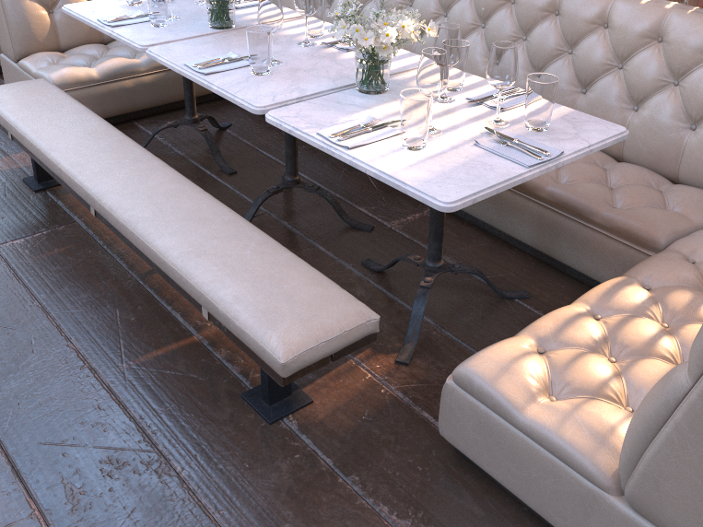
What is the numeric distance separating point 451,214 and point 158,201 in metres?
1.29

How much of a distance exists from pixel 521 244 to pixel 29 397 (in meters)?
1.78

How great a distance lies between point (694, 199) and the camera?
2809 millimetres

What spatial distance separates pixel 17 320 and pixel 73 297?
20cm

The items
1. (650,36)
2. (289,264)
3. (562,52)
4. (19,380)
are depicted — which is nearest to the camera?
(289,264)

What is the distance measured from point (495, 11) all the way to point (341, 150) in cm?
163

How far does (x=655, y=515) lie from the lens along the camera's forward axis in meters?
1.68

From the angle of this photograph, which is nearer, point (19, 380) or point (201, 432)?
point (201, 432)

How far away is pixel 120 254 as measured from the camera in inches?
120

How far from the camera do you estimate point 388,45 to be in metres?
2.48

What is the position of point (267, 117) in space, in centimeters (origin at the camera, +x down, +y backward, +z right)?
(-45, -247, -26)

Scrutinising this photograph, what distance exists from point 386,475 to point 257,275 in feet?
2.02

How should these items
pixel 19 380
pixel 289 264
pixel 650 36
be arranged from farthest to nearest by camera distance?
pixel 650 36 → pixel 19 380 → pixel 289 264

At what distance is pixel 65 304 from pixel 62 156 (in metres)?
0.52

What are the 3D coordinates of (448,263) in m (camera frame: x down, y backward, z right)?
(0.00, -2.75, 0.33)

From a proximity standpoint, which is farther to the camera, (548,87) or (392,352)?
(392,352)

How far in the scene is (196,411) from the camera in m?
2.33

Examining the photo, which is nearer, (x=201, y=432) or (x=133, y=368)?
(x=201, y=432)

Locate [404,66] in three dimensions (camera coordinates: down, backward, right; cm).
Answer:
(-71, -288, 19)

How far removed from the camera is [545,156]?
7.26ft

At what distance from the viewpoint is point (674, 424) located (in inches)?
61.5

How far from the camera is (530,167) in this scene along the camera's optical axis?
2163mm

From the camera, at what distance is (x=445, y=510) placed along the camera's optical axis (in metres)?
2.05
